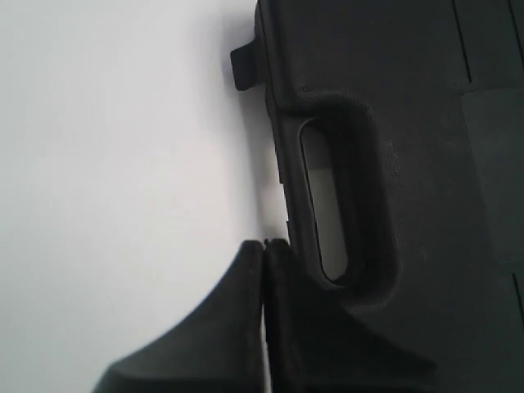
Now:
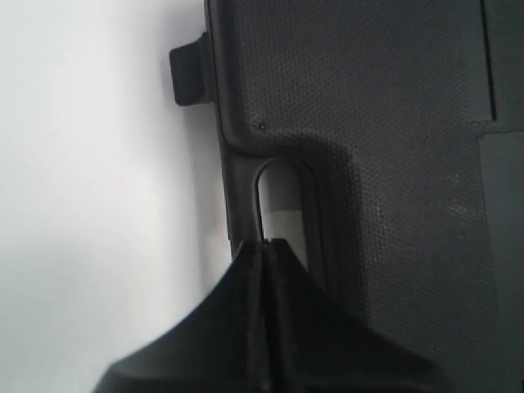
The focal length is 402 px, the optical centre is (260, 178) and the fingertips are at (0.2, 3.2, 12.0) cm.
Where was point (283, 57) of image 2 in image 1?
[318, 37]
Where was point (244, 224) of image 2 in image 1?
[294, 166]
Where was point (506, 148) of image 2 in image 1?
[481, 102]
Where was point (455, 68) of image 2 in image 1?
[439, 43]
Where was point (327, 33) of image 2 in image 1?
[348, 20]
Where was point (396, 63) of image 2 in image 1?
[398, 40]
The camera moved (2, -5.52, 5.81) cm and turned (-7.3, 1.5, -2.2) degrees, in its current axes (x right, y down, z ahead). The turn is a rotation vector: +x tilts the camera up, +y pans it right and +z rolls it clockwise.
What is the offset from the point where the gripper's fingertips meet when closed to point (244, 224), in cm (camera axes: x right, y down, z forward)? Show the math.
Match in image 1: (294, 166)
Lens distortion: small
Corrected for the turn = (294, 166) rotated by (7.3, -1.5, 2.2) degrees = (285, 115)
Parallax in y = 115 − 224 = -109 px
Pixels from centre = 115 − 178 = -63 px
Depth = (focal length × move down − pixels from centre × move ahead) / parallax = (402 × (-5.52) − (-63) × 5.81) / (-109) = (-2219.04 − (-366.03)) / (-109) = -1853.01 / (-109) = 17.0 cm
Right of the camera = (x − centre x) × depth / focal length = (244 − 260) × 17.0 / 402 = -0.7 cm
Down from the camera = (y − centre y) × depth / focal length = (224 − 178) × 17.0 / 402 = 1.9 cm
Offset = (right, down, depth) − fingertips = (-0.7, 1.9, 17.0) − (0.2, 3.2, 12.0) = (-0.9, -1.3, 5.0) cm
Is that point where the fingertips would close? no
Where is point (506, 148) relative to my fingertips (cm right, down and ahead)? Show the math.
Match in image 1: (481, 102)
Lens distortion: small
Corrected for the turn = (481, 102) rotated by (7.3, -1.5, 2.2) degrees = (478, 57)
Parallax in y = 57 − 148 = -91 px
Pixels from centre = 57 − 178 = -121 px
Depth = (focal length × move down − pixels from centre × move ahead) / parallax = (402 × (-5.52) − (-121) × 5.81) / (-91) = (-2219.04 − (-703.01)) / (-91) = -1516.03 / (-91) = 16.7 cm
Right of the camera = (x − centre x) × depth / focal length = (506 − 260) × 16.7 / 402 = 10.2 cm
Down from the camera = (y − centre y) × depth / focal length = (148 − 178) × 16.7 / 402 = -1.2 cm
Offset = (right, down, depth) − fingertips = (10.2, -1.2, 16.7) − (0.2, 3.2, 12.0) = (10.0, -4.4, 4.7) cm
Is that point where the fingertips would close? no
